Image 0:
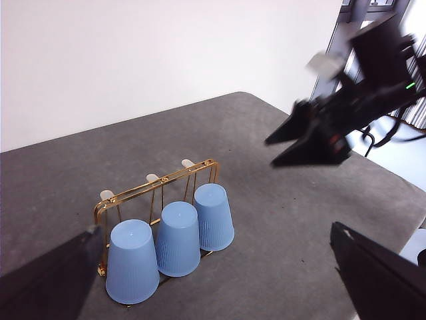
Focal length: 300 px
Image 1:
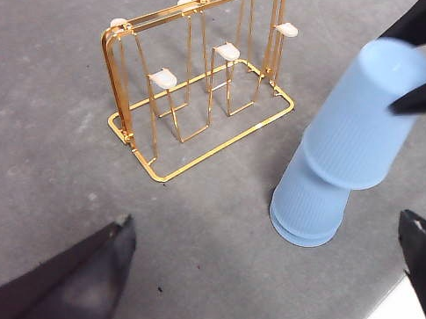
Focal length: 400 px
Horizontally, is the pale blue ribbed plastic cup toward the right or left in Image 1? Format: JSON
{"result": "right"}
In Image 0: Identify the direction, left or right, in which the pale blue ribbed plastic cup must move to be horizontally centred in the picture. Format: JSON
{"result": "right"}
